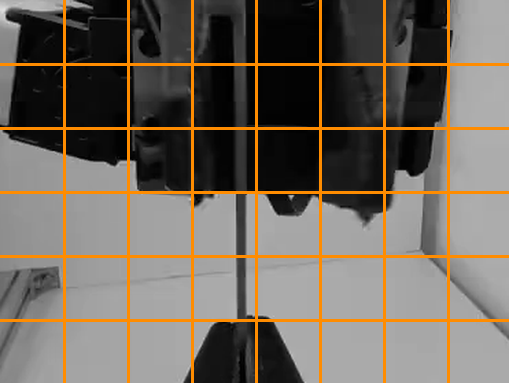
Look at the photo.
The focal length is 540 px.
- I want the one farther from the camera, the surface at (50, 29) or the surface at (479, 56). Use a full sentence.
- Comparing the surface at (50, 29) with the surface at (479, 56), the object at greater depth is the surface at (479, 56).
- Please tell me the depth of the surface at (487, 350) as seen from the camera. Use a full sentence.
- Looking through the camera, the surface at (487, 350) is about 70.8 cm away.
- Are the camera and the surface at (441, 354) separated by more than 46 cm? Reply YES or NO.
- YES
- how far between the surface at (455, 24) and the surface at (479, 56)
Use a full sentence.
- The Euclidean distance from the surface at (455, 24) to the surface at (479, 56) measures 8.6 cm.
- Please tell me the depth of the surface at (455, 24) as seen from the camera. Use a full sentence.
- Seen from the camera, the surface at (455, 24) lies at a depth of 82.1 cm.
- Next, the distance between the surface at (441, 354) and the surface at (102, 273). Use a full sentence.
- distance from the surface at (441, 354) to the surface at (102, 273) is roughly 52.0 cm
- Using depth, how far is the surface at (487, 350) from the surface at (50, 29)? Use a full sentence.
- The surface at (487, 350) and the surface at (50, 29) sit about 67.9 cm from each other.
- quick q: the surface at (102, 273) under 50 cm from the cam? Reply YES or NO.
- NO
